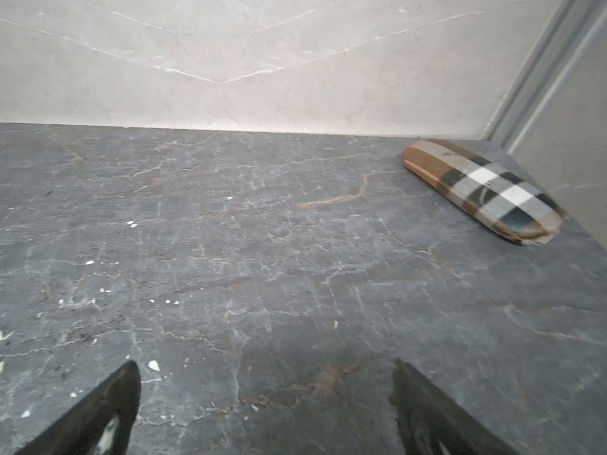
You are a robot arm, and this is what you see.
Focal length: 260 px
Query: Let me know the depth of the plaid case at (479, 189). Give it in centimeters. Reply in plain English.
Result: The plaid case at (479, 189) has a depth from the camera of 28.5 cm.
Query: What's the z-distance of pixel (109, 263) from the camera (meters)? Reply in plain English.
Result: In camera coordinates, pixel (109, 263) has a depth of 0.215 m.
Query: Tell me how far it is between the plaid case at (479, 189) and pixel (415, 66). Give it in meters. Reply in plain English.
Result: The real-world distance between the plaid case at (479, 189) and pixel (415, 66) is approximately 0.198 m.
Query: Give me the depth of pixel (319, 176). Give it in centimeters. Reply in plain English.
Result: Relative to the camera, pixel (319, 176) sits at a depth of 33.1 cm.
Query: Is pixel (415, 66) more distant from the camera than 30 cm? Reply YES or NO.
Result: YES
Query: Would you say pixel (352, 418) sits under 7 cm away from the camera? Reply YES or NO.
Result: NO
